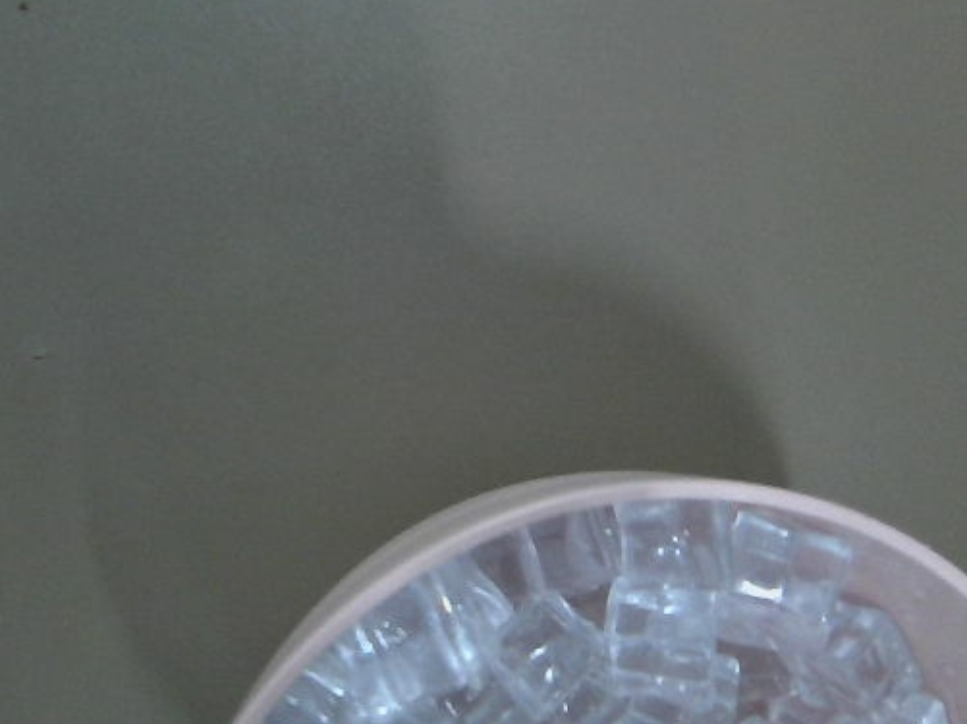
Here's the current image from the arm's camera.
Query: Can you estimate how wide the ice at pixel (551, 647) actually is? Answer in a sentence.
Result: The physical width of the ice at pixel (551, 647) comes out to 23 mm.
